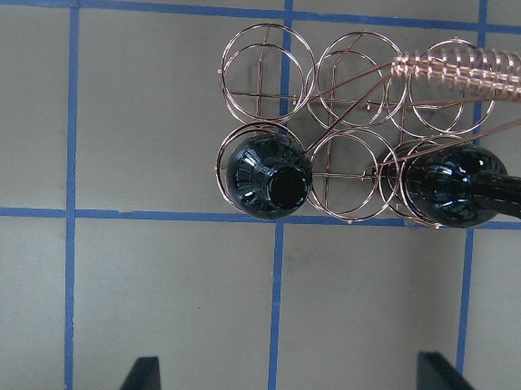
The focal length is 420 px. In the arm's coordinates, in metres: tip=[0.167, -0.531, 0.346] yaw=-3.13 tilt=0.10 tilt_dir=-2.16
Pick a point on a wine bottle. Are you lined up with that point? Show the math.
Wine bottle: pixel (257, 160)
Going straight down, the gripper lands at: (249, 254)
Gap right in the picture: about 0.000 m
Gap up in the picture: about 0.094 m
Picture right, in the arm's axes = (cos(yaw), sin(yaw)) = (cos(-3.13), sin(-3.13)) = (-1.000, -0.012)
Picture up, in the arm's axes = (-sin(yaw), cos(yaw)) = (0.012, -1.000)
Move = gap right * picture right + gap up * picture up = 0.000 * (-1.000, -0.012) + 0.094 * (0.012, -1.000) = (0.001, -0.094) m
Goal = tip + move = (0.167, -0.531) + (0.001, -0.094) = (0.168, -0.625) m
Distance to move = sqrt(0.001^2 + (-0.094)^2) = 0.094 m
Lined up (within 0.02 m)? 0.094 >= 0.02, so no
